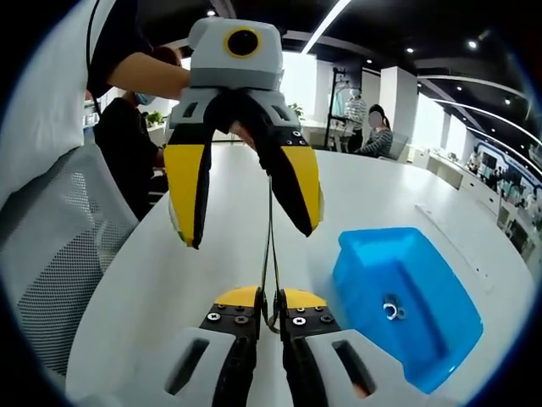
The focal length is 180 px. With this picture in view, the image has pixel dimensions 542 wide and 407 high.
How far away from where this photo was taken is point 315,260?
0.650ft

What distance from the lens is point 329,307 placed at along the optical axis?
0.473 ft

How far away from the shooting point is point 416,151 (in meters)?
2.266

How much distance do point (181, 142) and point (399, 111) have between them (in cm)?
444.7

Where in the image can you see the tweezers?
(269,255)

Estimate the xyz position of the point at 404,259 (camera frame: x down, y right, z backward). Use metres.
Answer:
(0.067, 0.171, -0.178)

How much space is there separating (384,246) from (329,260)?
6.9 centimetres

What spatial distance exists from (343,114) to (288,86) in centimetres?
260.0

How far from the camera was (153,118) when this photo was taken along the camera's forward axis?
2641 mm

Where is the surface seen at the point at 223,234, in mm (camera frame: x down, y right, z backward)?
(36, -64, -230)

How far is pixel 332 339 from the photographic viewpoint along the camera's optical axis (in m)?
0.052

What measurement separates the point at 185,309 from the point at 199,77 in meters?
0.200

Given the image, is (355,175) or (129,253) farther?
(355,175)

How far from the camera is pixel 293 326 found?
0.066 m

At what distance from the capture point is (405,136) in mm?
1647

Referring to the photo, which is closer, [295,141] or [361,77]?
[295,141]

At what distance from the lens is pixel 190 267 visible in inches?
6.93

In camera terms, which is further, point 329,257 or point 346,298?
point 329,257
